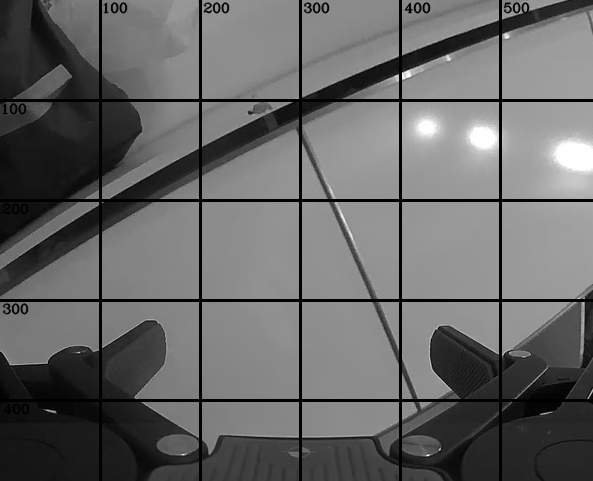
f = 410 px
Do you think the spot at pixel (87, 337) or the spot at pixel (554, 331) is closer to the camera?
spot at pixel (87, 337)
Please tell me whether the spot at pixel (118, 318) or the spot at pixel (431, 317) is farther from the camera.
spot at pixel (431, 317)
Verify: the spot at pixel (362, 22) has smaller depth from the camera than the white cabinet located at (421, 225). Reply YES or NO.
NO
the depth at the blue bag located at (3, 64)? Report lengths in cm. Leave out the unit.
40.9
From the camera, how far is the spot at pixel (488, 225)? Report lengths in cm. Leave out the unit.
59.1
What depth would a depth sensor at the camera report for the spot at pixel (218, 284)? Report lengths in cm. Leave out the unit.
52.2
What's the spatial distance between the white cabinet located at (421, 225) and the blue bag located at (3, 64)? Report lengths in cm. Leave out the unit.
63.4
